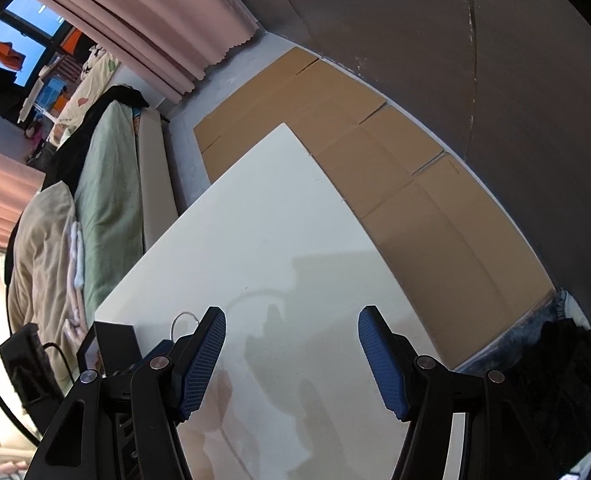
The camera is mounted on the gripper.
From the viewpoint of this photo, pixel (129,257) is 0.526 m away.
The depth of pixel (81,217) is 0.534 m.
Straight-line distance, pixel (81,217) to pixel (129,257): 0.223 m.
